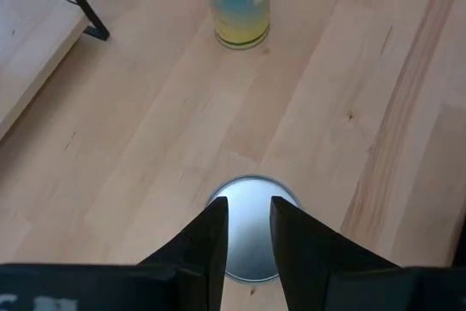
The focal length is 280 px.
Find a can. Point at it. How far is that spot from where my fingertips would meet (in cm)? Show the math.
Where the fingertips would meet: pixel (247, 206), depth: about 11.0 cm
Can: pixel (244, 226), depth: about 17.5 cm
Ahead = object depth - fingertip depth = 17.5 - 11.0 = 6.5 cm
Right of the fingertips: about 0.4 cm
Down from the fingertips: about 2.4 cm
Distance = sqrt(ahead^2 + right^2 + down^2) = sqrt(6.5^2 + 0.4^2 + 2.4^2) = 6.9 cm
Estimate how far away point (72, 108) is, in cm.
32.9
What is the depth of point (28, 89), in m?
0.30
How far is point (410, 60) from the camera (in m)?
0.31
